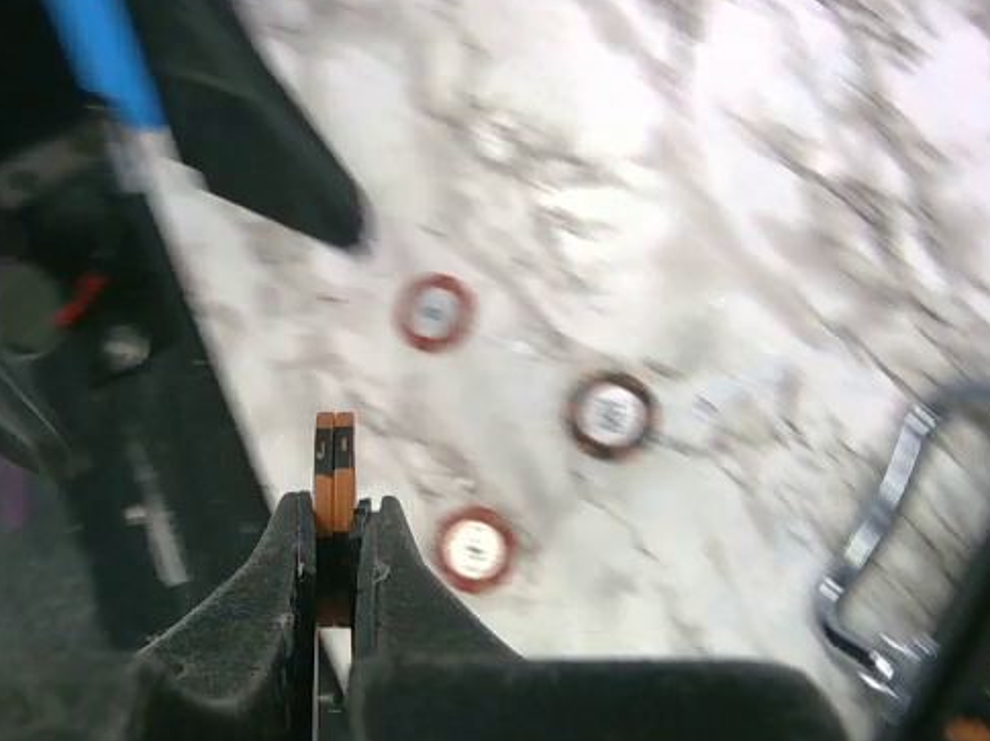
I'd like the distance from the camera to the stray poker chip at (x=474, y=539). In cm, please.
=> Roughly 37.3 centimetres.
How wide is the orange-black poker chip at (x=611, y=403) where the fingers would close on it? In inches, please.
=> 1.6 inches or so.
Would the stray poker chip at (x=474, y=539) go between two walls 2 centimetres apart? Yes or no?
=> no
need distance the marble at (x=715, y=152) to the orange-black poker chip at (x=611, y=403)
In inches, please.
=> About 4.9 inches apart.
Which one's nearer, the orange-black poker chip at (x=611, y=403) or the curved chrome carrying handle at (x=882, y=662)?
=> The curved chrome carrying handle is closer to the camera.
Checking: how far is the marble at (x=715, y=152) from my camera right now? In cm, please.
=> It's about 36.0 centimetres away.
